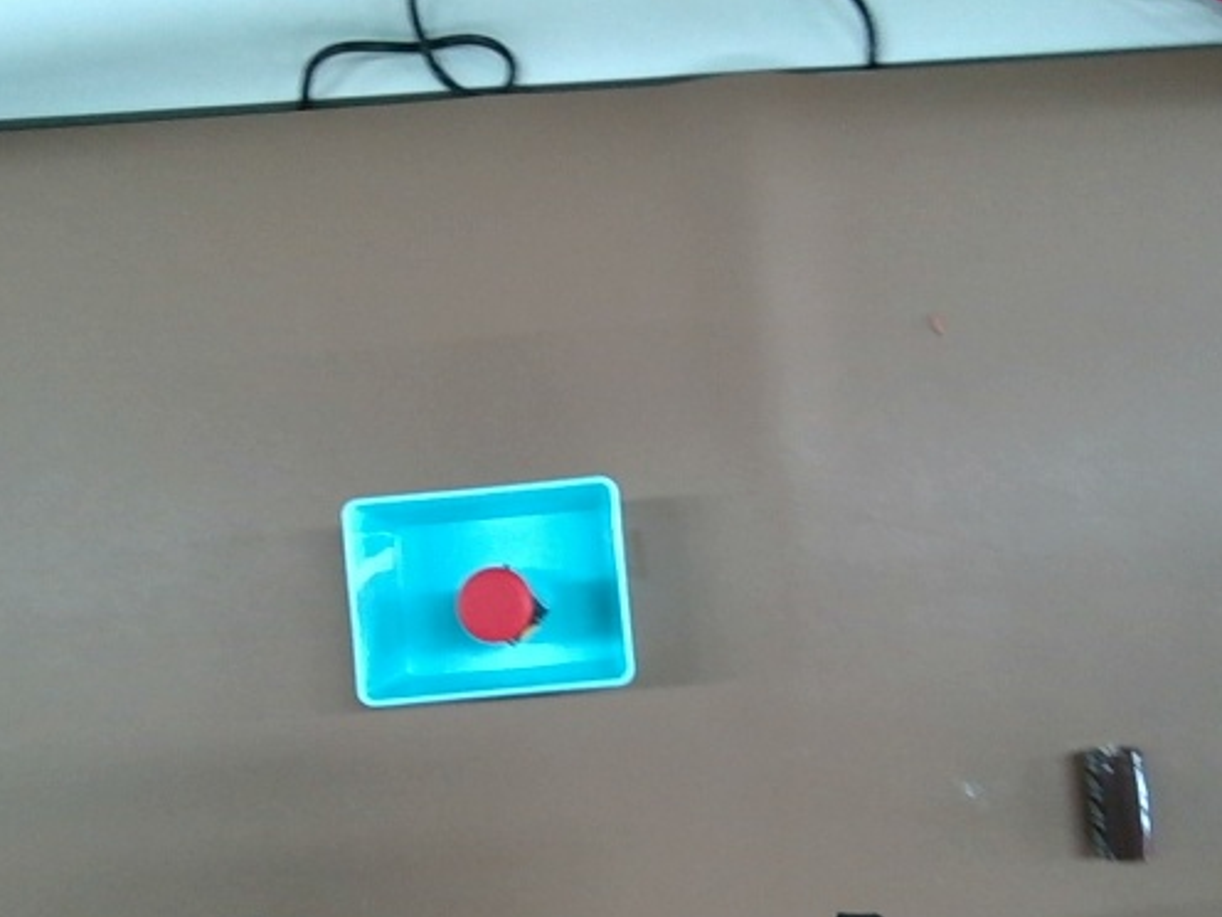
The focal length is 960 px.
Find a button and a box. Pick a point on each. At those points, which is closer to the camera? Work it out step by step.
Button: at (493, 607), depth ≈ 48.8 cm
Box: at (565, 533), depth ≈ 56.7 cm
Compare the depths: 48.8 < 56.7
Closer: button
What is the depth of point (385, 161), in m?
0.57
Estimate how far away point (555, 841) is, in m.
0.56
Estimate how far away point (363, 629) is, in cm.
49.8
